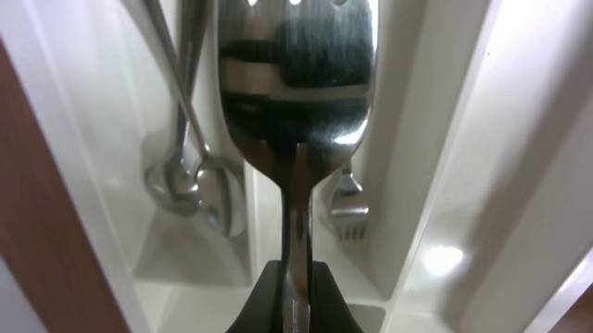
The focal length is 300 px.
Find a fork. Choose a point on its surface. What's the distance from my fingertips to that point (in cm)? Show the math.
Where the fingertips would meet: pixel (293, 275), depth ≈ 9.5 cm
Fork: pixel (348, 206), depth ≈ 22.5 cm
Ahead = object depth − fingertip depth = 22.5 − 9.5 = 13.0 cm
Right of the fingertips ≈ 4.1 cm
Down from the fingertips ≈ -0.4 cm
Straight-line distance = √(ahead² + right² + down²) = √(13.0² + 4.1² + (-0.4)²) = 13.6 cm
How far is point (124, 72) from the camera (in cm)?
18.9
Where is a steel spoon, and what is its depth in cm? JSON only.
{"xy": [219, 180], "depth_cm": 22.1}
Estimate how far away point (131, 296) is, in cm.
24.7
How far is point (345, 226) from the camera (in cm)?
24.0
